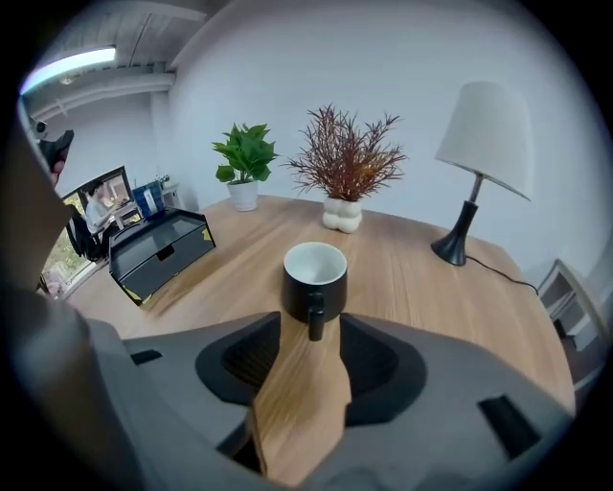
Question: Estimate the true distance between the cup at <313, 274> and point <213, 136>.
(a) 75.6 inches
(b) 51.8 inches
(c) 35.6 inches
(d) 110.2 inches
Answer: a

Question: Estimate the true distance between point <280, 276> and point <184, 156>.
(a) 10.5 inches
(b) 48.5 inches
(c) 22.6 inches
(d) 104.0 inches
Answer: d

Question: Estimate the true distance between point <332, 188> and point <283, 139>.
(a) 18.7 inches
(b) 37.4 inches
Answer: b

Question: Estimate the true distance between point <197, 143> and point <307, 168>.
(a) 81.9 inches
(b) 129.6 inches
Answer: a

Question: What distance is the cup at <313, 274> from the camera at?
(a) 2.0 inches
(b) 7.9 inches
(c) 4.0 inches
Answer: b

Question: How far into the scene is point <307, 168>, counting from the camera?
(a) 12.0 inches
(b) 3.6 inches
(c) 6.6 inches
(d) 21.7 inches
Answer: a

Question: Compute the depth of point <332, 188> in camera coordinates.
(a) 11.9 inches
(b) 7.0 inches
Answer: a

